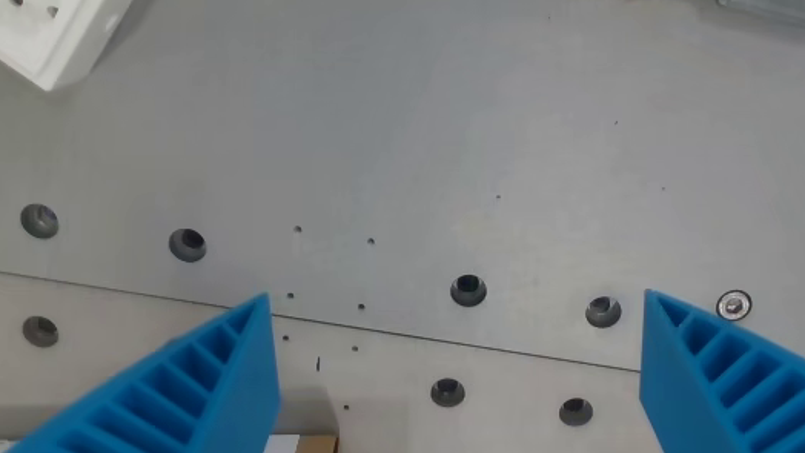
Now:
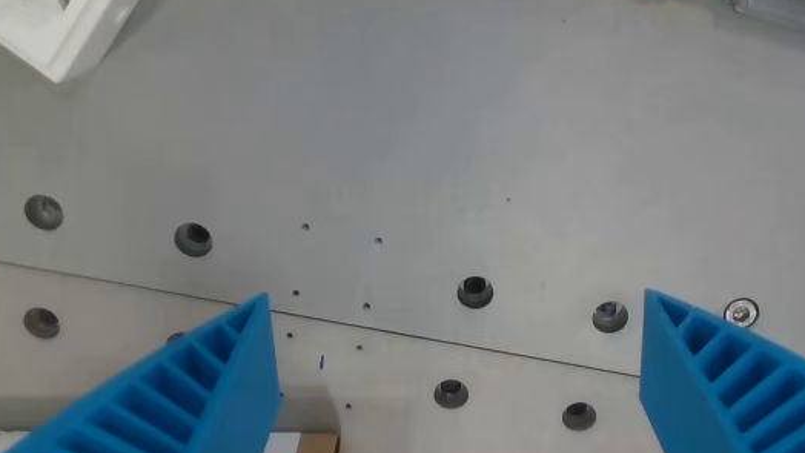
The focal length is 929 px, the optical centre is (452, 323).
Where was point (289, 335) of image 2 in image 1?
[285, 338]
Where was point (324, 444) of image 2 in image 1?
[323, 445]
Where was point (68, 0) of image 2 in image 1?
[56, 9]
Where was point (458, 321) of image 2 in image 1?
[452, 320]
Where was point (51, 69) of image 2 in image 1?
[41, 78]
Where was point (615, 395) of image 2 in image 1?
[612, 390]
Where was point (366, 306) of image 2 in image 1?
[360, 306]
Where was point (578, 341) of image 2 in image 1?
[572, 337]
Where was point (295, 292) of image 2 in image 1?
[290, 295]
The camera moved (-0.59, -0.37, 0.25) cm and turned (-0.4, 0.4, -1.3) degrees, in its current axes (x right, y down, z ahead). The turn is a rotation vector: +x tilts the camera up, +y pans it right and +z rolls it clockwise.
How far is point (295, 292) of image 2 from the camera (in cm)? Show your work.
In image 1: (290, 295)
Lens distortion: small
Without the rotation = (290, 295) rotated by (0.4, -0.4, 1.3) degrees = (284, 285)
Shift in x = 284 - 295 = -11 px
Pixels from centre = 284 - 452 = -168 px
Depth = (focal length * move right - pixels from centre * move ahead) / shift = (929 * (-0.59) - (-168) * 0.25) / (-11) = (-548.11 - (-42)) / (-11) = -506.11 / (-11) = 46.0 cm
